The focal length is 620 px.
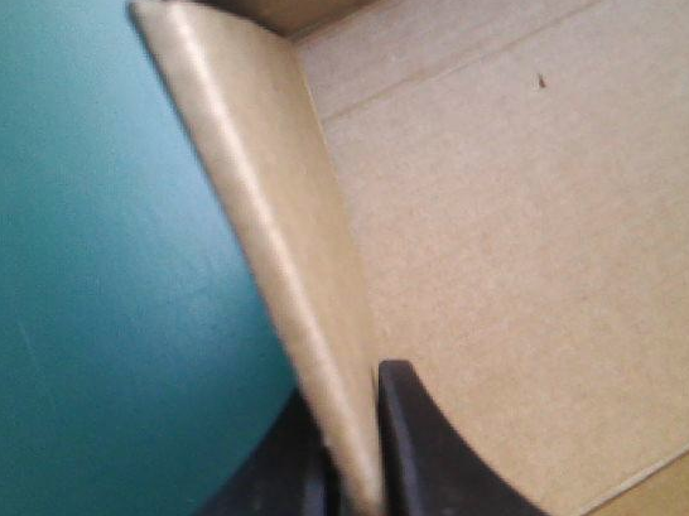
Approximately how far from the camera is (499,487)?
7.5 cm

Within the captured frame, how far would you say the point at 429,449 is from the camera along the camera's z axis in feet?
0.277

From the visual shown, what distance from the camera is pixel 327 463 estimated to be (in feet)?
0.278

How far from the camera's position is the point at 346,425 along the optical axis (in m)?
0.084

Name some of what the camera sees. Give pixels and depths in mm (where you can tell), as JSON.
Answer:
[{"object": "teal-green worktop cover", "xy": [82, 289], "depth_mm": 307}, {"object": "box", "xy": [523, 225]}]

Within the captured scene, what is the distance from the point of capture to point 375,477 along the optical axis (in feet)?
0.287

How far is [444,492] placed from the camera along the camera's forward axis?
0.074 meters

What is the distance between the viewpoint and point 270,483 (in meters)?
0.078

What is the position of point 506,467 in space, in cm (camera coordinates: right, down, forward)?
(5.1, 6.5, 19.7)

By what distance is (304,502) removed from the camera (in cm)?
7.4
